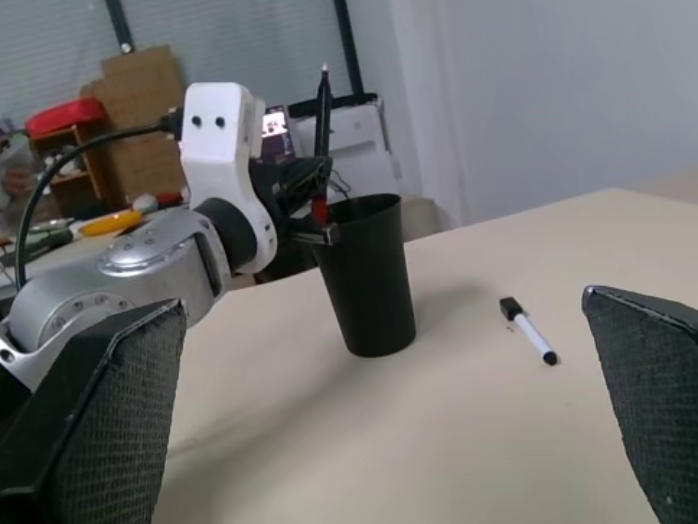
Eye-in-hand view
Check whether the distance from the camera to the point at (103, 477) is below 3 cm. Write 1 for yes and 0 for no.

0

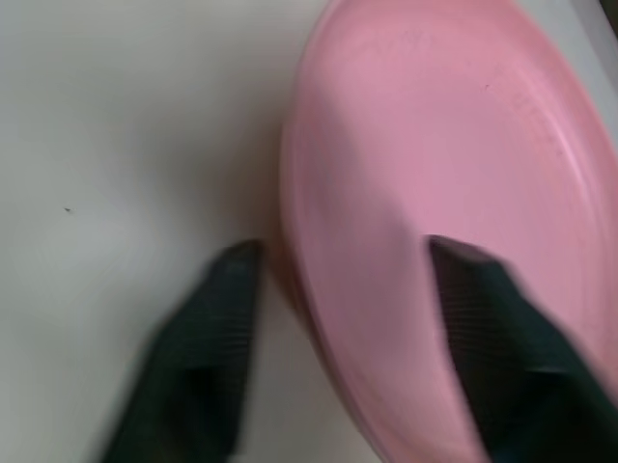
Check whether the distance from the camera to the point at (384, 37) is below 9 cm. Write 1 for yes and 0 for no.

0

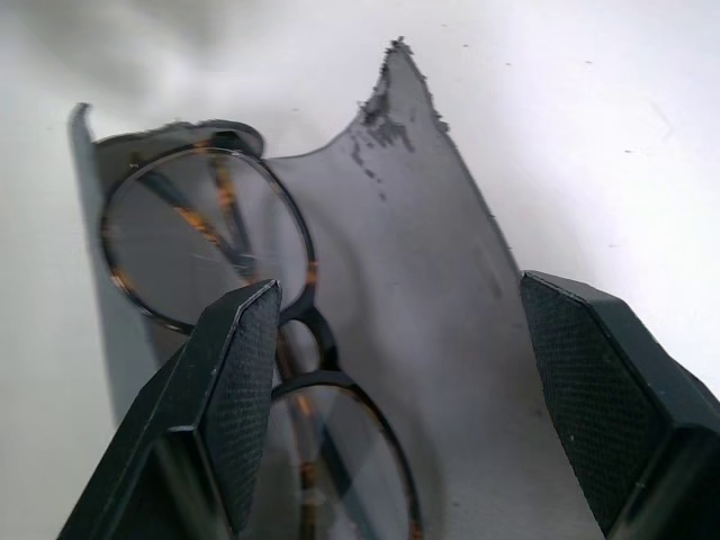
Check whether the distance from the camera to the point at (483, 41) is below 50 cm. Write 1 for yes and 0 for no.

1

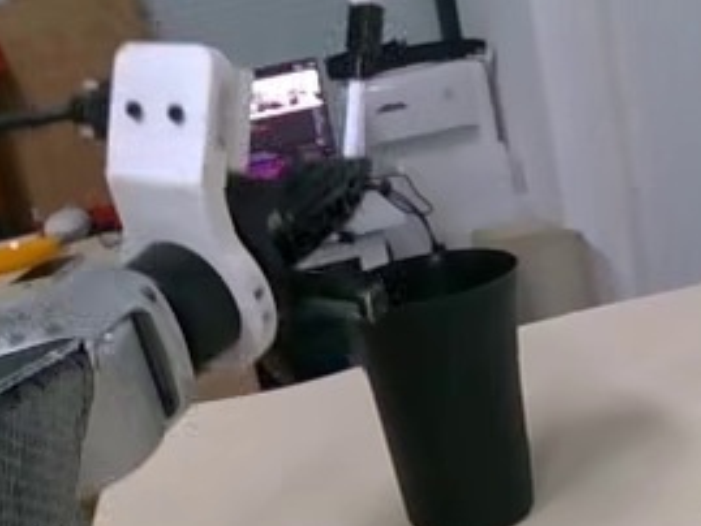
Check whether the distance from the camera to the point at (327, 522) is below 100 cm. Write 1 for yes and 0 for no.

1

